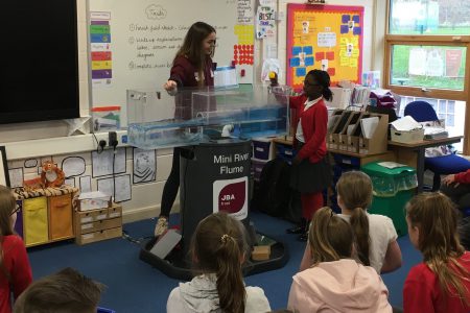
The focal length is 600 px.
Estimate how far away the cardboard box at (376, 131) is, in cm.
492.2
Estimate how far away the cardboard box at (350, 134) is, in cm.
502.3
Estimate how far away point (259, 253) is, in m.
4.07
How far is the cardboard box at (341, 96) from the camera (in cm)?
594.1
